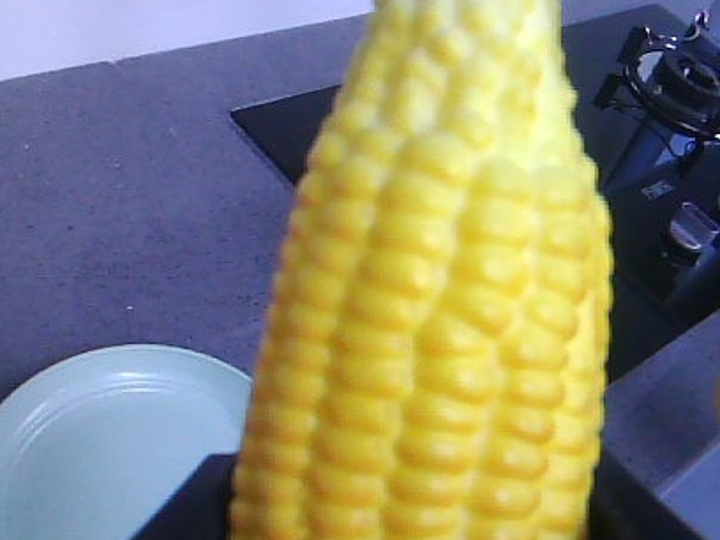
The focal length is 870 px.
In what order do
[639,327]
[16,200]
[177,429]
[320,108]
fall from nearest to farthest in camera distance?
[177,429] < [16,200] < [639,327] < [320,108]

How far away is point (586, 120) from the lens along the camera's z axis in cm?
95.1

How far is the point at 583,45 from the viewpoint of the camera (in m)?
1.07

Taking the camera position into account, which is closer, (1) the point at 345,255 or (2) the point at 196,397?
(1) the point at 345,255

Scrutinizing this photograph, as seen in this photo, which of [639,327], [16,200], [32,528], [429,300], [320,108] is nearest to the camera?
[429,300]

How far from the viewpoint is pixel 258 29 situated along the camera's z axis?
0.91m

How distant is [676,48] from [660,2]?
0.20 metres

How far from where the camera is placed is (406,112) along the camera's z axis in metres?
0.09

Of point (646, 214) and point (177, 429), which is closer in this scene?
point (177, 429)

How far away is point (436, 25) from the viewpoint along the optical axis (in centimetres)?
9.1

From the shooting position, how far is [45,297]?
62.0 centimetres

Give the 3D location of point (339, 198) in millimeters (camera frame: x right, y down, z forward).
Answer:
(-2, -8, 91)

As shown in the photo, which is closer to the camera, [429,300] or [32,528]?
[429,300]

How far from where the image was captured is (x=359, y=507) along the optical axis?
8.9 centimetres

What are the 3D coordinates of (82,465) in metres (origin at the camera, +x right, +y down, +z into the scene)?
(-0.168, 0.118, 0.534)

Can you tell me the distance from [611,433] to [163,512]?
59.1 cm

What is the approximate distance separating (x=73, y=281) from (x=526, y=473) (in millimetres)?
590

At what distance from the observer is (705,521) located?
62.0 cm

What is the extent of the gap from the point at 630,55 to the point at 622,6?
180mm

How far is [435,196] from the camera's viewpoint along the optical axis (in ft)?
0.29

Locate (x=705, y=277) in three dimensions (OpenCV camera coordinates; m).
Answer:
(0.329, 0.007, 0.818)

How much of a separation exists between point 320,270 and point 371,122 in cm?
1.7

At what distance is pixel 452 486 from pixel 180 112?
74.5 cm
